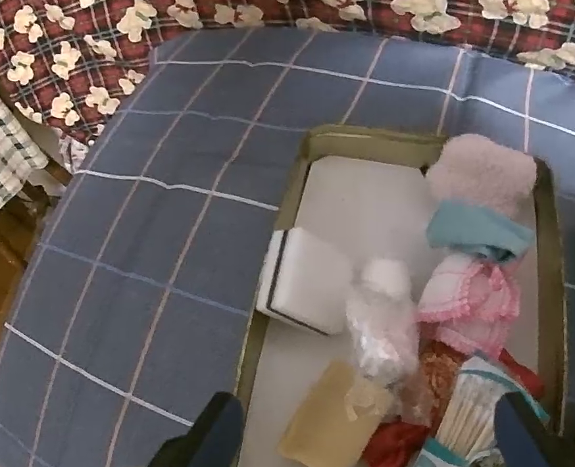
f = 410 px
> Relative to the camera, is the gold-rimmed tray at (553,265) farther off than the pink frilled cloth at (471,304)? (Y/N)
Y
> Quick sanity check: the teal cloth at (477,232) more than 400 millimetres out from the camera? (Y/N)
N
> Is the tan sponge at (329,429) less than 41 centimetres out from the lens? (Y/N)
Y
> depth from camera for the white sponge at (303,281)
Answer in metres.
Around 0.243 metres.
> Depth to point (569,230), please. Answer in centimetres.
Roughly 28.8 centimetres from the viewpoint.
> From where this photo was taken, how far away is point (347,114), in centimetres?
Point (347,114) sits about 38.7 centimetres away.
